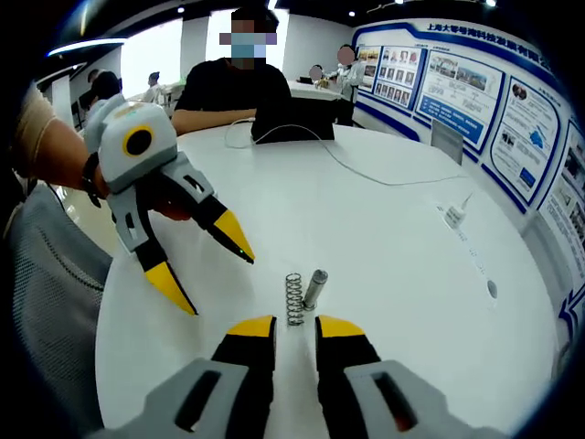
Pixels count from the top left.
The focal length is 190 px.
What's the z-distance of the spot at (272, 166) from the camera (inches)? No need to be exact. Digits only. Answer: 14
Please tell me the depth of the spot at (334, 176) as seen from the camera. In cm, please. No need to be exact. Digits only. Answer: 36
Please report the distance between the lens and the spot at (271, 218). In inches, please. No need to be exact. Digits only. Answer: 10
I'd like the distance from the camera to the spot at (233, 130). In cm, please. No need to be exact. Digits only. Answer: 50
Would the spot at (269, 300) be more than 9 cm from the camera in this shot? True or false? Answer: true
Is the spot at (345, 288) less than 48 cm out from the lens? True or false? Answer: true
